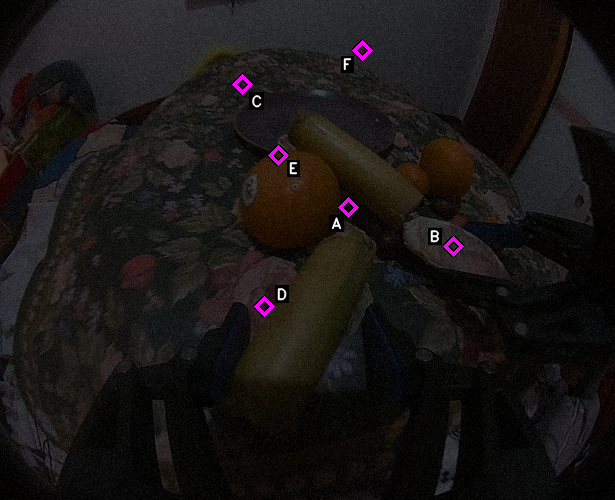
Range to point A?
Roughly 18.4 centimetres from the viewpoint.
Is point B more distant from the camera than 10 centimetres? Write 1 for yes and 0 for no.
1
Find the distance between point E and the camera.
About 14.6 centimetres from the camera.
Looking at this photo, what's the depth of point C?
38.7 centimetres or so.
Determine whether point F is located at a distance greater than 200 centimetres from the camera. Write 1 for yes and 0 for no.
0
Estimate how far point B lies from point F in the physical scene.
My estimate is 168.6 centimetres.
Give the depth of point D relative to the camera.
The camera is 12.8 centimetres from point D.
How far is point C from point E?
Looks like 38.4 centimetres.
